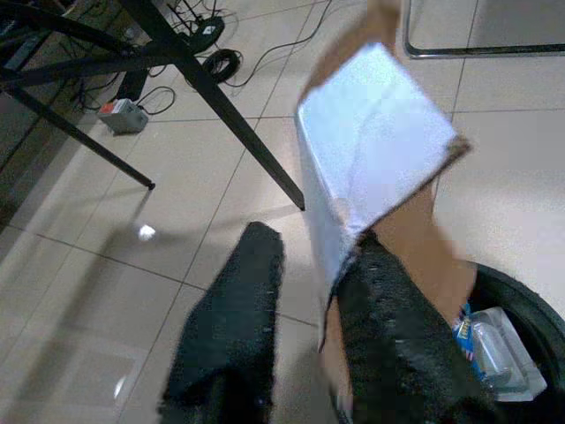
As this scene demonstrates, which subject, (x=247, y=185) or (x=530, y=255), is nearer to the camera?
(x=530, y=255)

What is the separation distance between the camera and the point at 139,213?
42.86 inches

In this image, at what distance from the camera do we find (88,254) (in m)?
1.099

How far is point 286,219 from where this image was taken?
849 millimetres

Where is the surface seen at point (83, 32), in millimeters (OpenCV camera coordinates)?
(-258, -230, 455)

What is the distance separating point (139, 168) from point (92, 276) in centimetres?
38.7

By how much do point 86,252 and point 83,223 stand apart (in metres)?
0.133

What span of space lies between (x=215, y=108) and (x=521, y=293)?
476 mm

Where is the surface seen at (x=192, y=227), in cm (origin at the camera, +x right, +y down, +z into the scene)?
(-24.9, 4.3, 96.3)

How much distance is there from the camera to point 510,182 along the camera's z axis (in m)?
0.682

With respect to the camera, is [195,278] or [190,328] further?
[195,278]

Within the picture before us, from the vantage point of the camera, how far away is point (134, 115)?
1.337 m

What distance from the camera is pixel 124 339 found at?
0.878 metres

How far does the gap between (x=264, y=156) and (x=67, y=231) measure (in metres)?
0.898

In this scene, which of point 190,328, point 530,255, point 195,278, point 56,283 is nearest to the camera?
point 190,328

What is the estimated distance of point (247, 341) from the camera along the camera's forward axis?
0.060 m

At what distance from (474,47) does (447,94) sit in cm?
15.3

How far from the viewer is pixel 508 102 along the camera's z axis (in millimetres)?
765

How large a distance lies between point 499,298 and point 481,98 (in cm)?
55.0

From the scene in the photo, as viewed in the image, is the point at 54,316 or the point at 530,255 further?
the point at 54,316

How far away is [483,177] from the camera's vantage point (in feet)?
2.323

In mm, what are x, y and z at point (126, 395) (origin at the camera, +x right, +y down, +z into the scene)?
(-359, 416, 811)

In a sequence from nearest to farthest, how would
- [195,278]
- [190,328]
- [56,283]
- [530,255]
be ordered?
[190,328]
[530,255]
[195,278]
[56,283]
